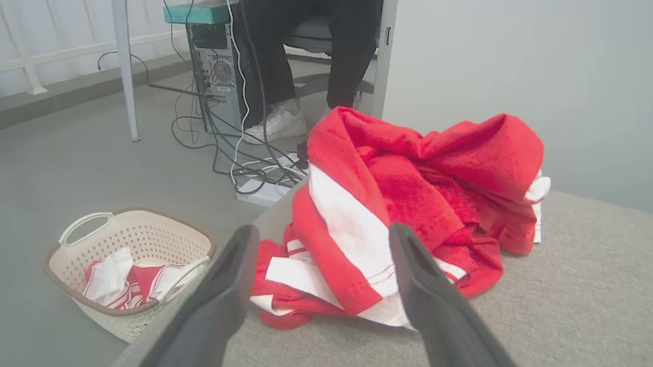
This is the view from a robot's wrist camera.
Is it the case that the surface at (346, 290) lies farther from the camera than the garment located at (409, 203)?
no

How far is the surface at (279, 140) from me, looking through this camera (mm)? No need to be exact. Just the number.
1469

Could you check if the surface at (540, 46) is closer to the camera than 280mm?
no

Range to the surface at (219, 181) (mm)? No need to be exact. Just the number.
1270

